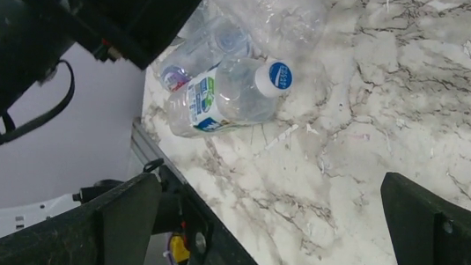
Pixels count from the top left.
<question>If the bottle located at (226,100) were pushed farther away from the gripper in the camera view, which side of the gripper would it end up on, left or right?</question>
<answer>left</answer>
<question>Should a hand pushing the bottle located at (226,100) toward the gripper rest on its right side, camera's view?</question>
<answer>no</answer>
